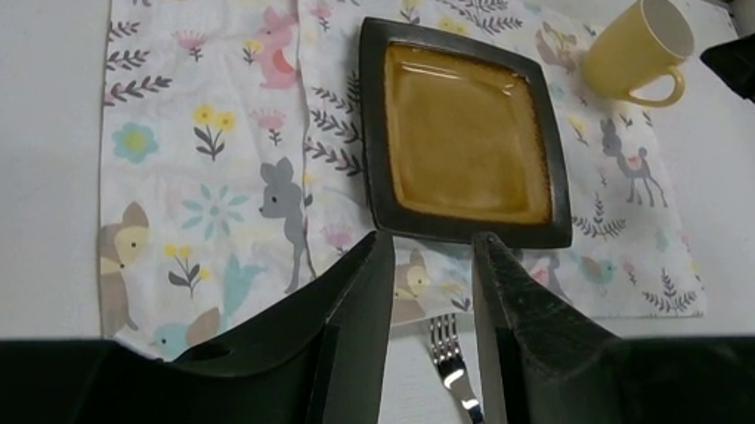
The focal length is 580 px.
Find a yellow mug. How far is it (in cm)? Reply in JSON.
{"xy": [643, 48], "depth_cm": 57.8}
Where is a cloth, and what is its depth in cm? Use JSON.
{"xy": [232, 183], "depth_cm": 38.8}
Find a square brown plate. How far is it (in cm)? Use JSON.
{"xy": [458, 121], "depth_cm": 51.2}
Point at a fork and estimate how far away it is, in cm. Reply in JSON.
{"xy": [445, 346], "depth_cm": 42.5}
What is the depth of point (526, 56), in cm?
60.7
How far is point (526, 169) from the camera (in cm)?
53.1
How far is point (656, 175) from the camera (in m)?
0.646
